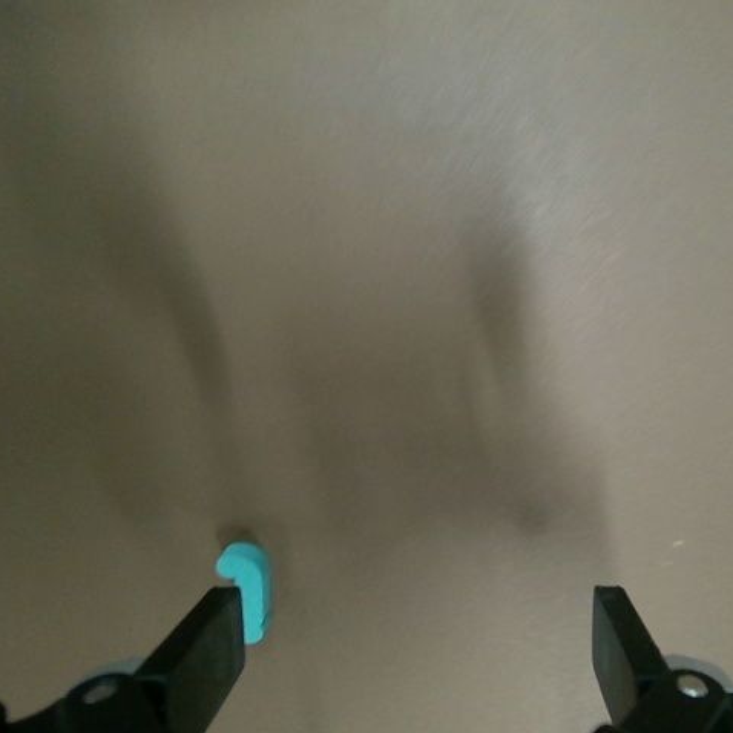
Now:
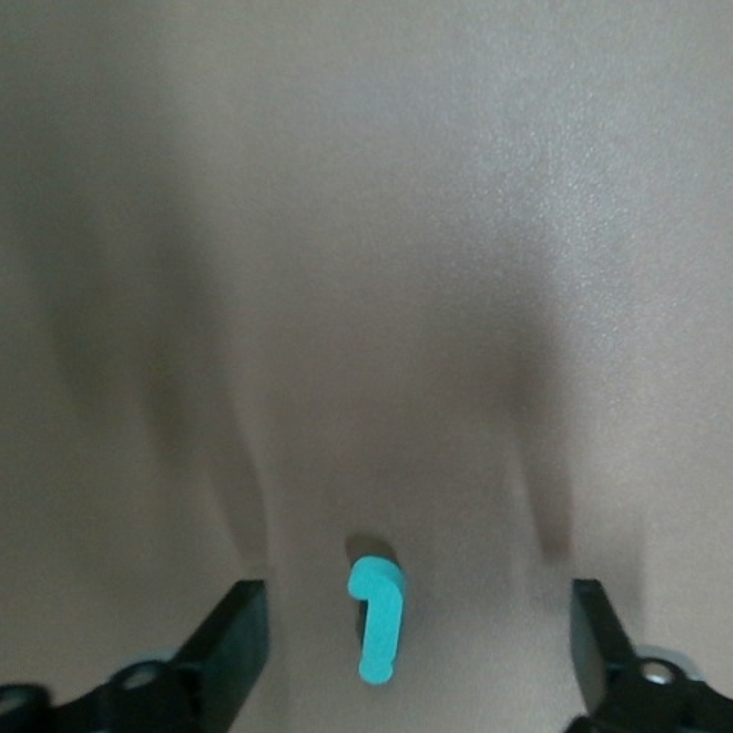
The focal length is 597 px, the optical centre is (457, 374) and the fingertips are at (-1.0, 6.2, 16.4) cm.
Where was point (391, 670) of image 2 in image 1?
[261, 634]
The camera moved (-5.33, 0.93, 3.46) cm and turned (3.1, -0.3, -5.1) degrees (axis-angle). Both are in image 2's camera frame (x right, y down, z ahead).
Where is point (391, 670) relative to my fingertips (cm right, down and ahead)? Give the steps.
In image 1: (261, 634)
Lens distortion: small
Without the rotation = (261, 634) rotated by (-3.1, 0.3, 5.1) degrees = (235, 654)
Disparity in x = 235 − 391 = -156 px
Pixels from centre = 235 − 457 = -222 px
Depth = (focal length × move right − pixels from centre × move ahead) ÷ disparity = (597 × (-5.33) − (-222) × 3.46) ÷ (-156) = (-3182.01 − (-768.12)) ÷ (-156) = -2413.89 ÷ (-156) = 15.5 cm
Right of the camera = (x − centre x) × depth ÷ focal length = (391 − 457) × 15.5 ÷ 597 = -1.7 cm
Down from the camera = (y − centre y) × depth ÷ focal length = (670 − 374) × 15.5 ÷ 597 = 7.7 cm
From the fingertips = (right, down, depth) − fingertips = (-1.7, 7.7, 15.5) − (-1.0, 6.2, 16.4) = (-0.7, 1.5, -0.9) cm
Between the fingers? maybe
